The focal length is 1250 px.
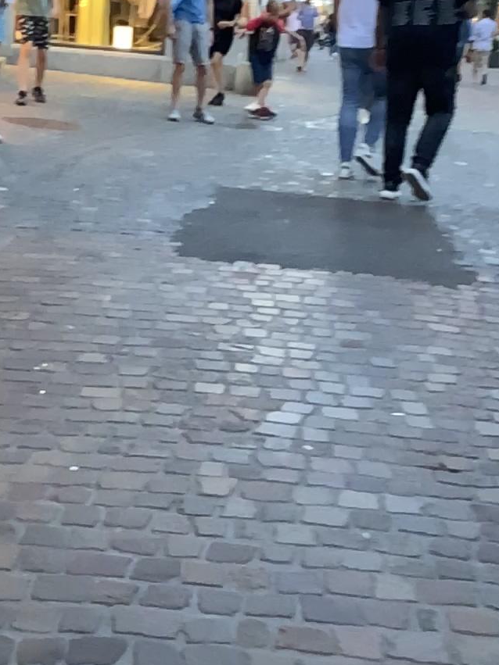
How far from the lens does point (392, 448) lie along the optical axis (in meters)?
3.44

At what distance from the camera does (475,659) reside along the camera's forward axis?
93.9 inches

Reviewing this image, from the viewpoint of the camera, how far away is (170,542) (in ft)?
9.07

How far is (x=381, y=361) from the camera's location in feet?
13.9

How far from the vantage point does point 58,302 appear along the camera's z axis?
464 centimetres

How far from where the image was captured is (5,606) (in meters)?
2.43

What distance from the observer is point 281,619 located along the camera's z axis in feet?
8.10

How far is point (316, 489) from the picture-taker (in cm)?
312
